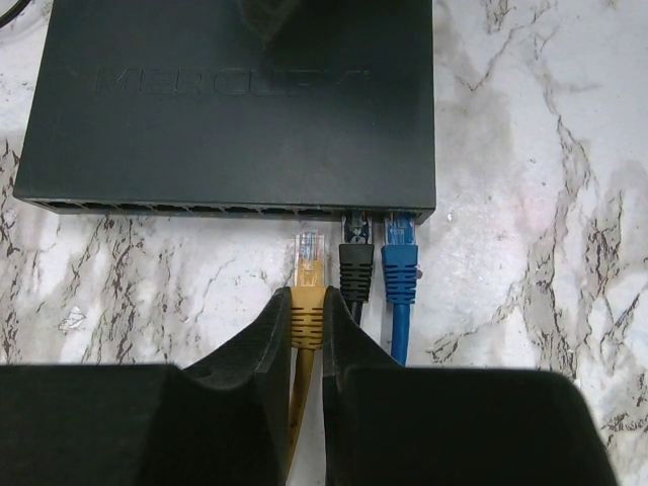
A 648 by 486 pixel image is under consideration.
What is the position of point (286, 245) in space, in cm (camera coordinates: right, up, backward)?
(-1.7, 0.1, -16.7)

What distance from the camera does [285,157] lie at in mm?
147

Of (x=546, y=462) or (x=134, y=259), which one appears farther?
(x=134, y=259)

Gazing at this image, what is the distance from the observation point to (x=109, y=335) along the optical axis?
0.530 feet

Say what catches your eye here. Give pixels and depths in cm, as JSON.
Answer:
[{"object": "yellow plug", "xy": [307, 265], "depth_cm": 15.2}, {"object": "switch", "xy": [233, 101], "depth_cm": 15.3}, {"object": "black plug", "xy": [355, 268], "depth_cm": 14.9}, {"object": "blue plug", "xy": [399, 263], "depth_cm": 14.8}, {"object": "bench", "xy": [527, 203], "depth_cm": 16.8}]

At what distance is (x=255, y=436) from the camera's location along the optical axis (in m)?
0.069

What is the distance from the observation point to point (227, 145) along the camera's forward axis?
0.149 m

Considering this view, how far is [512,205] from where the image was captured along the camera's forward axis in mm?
168

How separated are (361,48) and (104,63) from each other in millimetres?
103

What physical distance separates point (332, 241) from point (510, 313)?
0.255 ft

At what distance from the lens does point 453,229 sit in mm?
167

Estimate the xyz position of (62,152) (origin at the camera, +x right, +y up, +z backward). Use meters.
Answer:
(-0.102, 0.037, -0.151)

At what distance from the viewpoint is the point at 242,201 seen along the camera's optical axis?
0.145 meters

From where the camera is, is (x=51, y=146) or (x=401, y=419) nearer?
(x=401, y=419)

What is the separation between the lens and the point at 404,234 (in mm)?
149

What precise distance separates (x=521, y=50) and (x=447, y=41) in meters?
0.035

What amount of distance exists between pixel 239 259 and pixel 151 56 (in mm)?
89

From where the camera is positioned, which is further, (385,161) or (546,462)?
(385,161)
